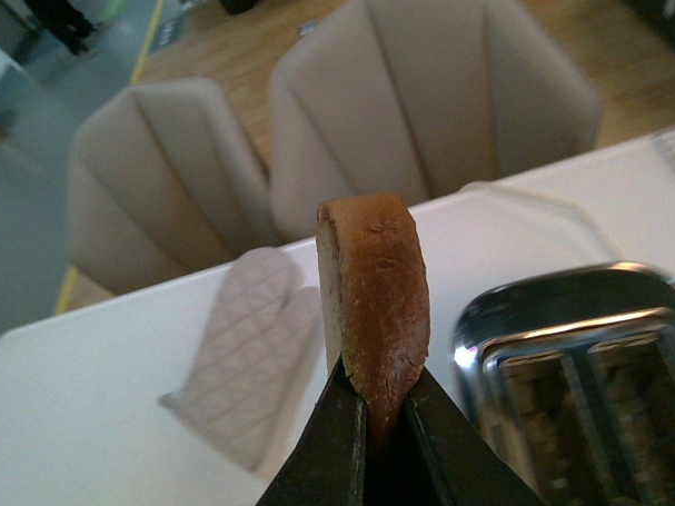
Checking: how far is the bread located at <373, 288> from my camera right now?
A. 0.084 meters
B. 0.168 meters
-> A
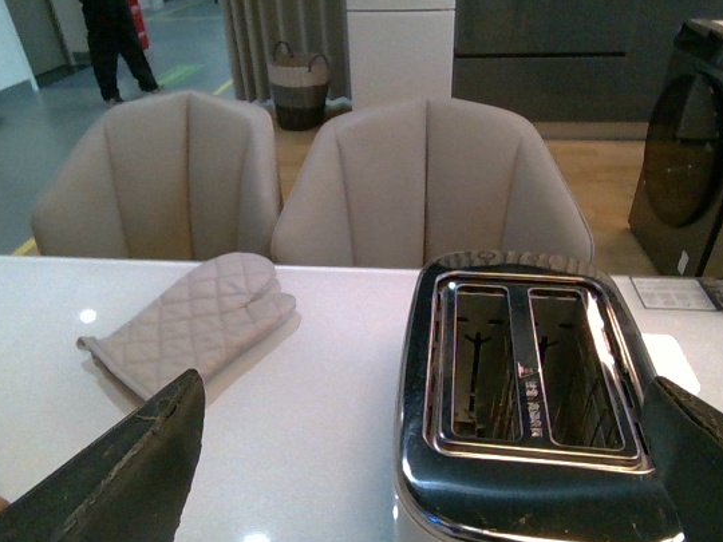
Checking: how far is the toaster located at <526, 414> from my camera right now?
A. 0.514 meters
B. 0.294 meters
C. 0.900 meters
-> B
